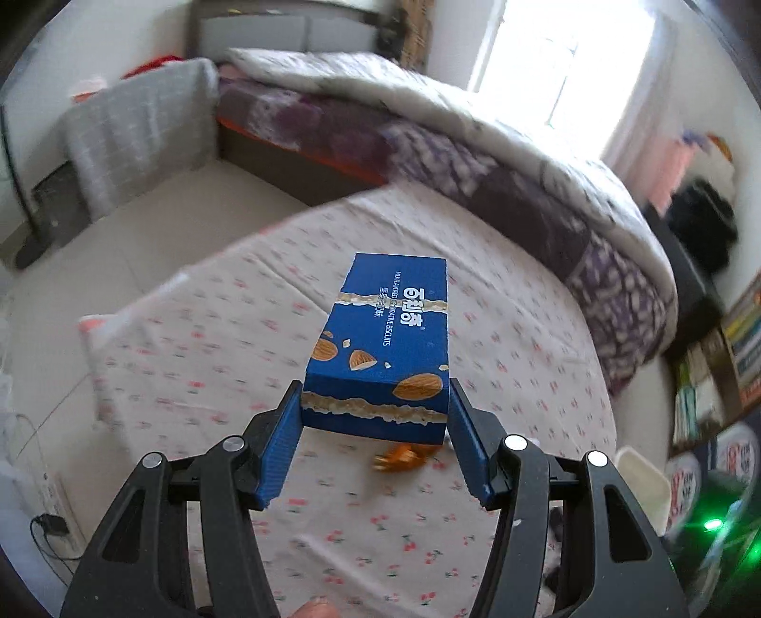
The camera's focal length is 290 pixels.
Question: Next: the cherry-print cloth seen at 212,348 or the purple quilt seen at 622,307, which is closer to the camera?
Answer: the cherry-print cloth

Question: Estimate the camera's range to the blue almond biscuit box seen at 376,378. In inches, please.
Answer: ~4.1 inches

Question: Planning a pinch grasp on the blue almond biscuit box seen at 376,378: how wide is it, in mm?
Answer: ~53 millimetres

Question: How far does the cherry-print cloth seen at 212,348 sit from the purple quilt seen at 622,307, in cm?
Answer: ~69.9 centimetres

